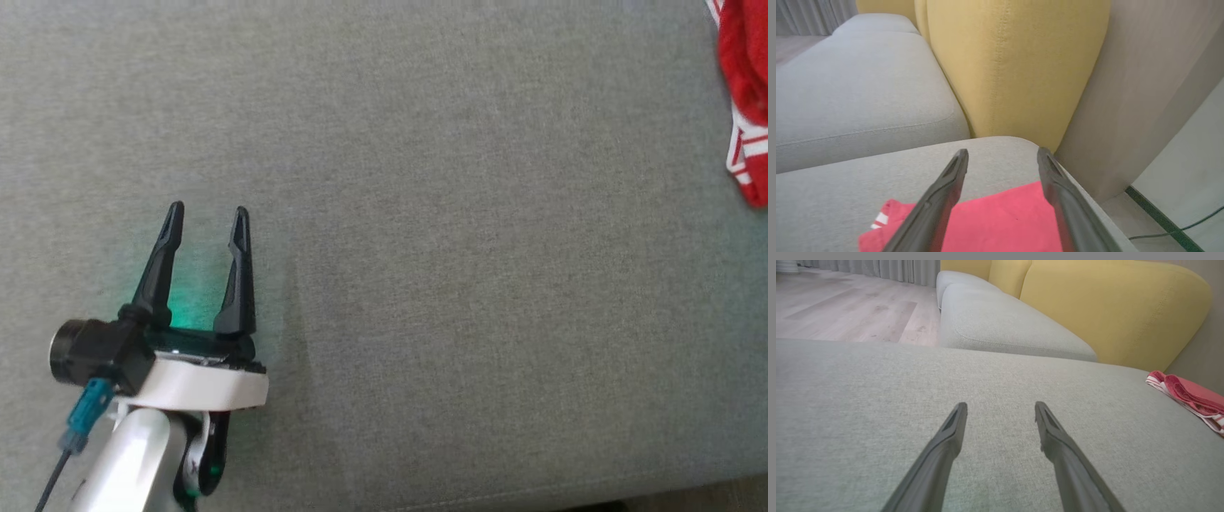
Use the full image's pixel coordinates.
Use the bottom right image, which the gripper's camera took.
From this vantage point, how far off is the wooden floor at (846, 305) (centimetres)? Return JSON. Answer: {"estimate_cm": 137.4}
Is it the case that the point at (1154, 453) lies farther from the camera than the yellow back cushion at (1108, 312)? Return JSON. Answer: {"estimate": false}
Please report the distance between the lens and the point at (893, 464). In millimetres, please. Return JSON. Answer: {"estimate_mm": 114}
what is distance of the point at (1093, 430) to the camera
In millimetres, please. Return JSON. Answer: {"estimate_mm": 183}
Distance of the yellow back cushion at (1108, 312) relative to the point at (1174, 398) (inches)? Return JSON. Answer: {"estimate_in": 19.0}
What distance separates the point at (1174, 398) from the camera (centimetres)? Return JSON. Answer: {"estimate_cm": 32.3}
